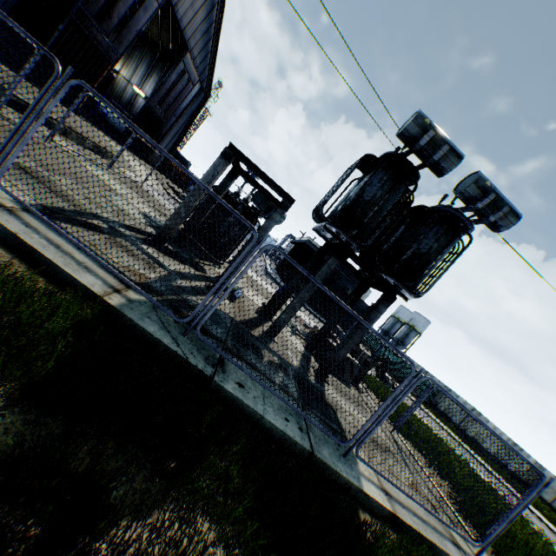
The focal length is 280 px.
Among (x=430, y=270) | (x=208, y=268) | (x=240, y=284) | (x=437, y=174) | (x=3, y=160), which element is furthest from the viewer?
(x=240, y=284)

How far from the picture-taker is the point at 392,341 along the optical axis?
61.8m

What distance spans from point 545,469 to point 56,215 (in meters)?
50.9

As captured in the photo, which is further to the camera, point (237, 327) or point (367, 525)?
point (237, 327)

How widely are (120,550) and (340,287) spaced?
35.2 metres

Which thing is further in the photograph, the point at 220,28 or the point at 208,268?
the point at 220,28

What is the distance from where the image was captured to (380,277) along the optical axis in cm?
866

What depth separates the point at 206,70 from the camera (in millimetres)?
29688

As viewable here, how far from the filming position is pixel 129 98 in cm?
3406

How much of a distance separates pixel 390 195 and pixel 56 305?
27.1ft

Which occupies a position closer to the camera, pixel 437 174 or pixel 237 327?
pixel 237 327

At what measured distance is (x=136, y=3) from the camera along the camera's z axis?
95.5 ft

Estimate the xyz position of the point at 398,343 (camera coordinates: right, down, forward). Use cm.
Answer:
(2589, 1411, 5981)

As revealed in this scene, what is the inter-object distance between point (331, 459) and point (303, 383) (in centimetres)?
242

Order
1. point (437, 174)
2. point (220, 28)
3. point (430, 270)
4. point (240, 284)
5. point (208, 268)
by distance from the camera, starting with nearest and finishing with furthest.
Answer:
1. point (437, 174)
2. point (430, 270)
3. point (208, 268)
4. point (240, 284)
5. point (220, 28)

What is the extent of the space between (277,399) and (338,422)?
2224 millimetres

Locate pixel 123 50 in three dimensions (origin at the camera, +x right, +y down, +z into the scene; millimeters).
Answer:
(-10799, -15910, 19469)

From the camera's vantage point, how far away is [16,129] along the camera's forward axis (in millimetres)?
4117

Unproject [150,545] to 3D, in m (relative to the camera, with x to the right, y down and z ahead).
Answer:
(-0.86, 1.81, 1.89)

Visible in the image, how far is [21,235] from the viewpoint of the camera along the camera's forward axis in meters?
3.82

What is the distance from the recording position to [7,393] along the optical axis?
6.97ft

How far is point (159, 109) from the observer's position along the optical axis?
2728 cm

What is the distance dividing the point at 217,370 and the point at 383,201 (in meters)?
6.70
